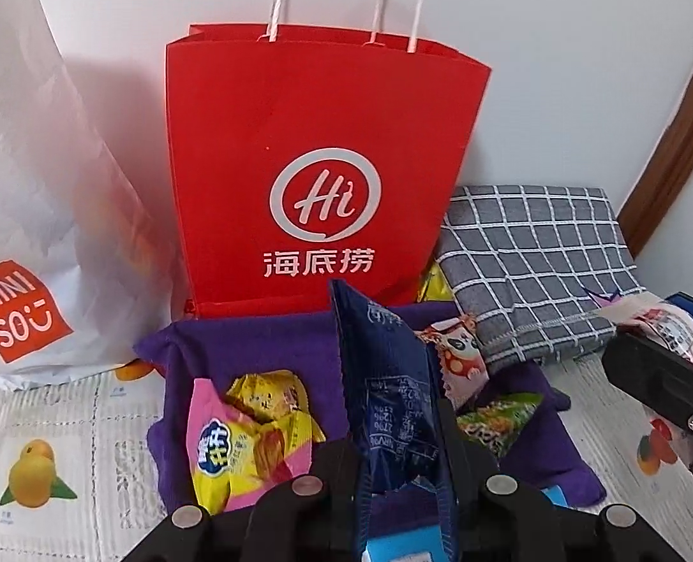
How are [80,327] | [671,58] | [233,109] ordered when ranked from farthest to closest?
1. [671,58]
2. [80,327]
3. [233,109]

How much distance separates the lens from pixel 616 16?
1.013 ft

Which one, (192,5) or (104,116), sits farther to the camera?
(104,116)

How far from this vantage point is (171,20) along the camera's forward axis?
9.72 inches

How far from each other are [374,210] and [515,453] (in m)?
0.245

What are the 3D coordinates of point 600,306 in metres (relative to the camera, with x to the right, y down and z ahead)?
(0.314, 0.027, 0.415)

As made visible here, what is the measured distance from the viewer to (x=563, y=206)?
482mm

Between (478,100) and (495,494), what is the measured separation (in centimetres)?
27.6

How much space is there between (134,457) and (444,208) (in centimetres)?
33.7

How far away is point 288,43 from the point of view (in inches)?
8.03

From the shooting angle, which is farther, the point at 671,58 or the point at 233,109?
the point at 671,58

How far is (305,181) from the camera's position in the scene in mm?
276

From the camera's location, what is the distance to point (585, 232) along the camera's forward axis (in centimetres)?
48.2

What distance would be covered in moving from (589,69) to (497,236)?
0.255 metres

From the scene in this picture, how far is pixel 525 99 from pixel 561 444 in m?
0.376

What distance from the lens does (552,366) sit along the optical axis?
391mm

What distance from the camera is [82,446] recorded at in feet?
0.851

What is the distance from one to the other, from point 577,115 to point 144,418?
593 millimetres

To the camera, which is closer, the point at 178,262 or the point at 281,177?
the point at 281,177

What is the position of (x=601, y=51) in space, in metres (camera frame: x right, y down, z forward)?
(0.298, -0.295, 0.348)

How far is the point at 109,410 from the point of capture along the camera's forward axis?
0.952 feet

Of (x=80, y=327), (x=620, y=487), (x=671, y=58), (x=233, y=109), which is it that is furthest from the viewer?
(x=671, y=58)

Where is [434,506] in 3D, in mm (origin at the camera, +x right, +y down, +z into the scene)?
(65, 176, 264)
